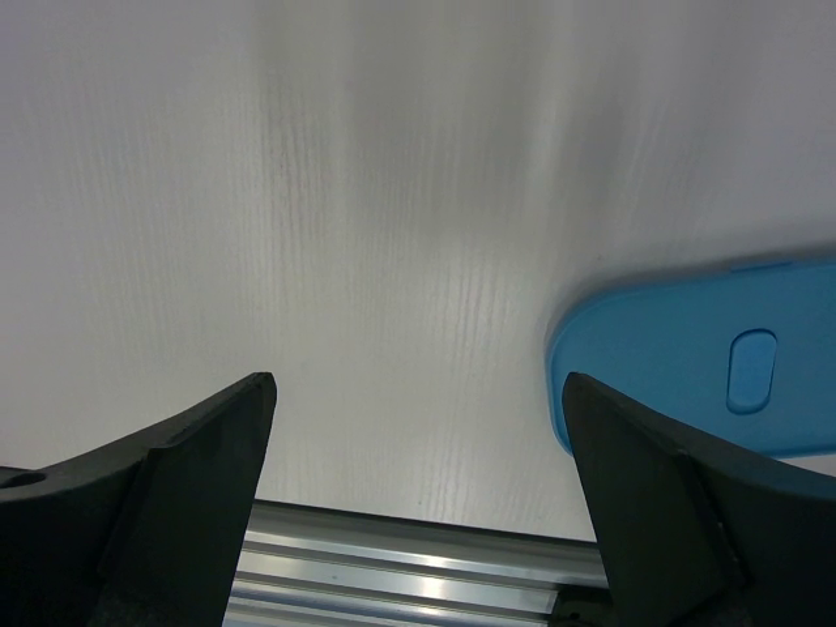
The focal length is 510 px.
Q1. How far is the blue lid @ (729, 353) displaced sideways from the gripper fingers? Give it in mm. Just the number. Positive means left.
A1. -143

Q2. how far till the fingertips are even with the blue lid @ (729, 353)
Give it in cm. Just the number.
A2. 5.6

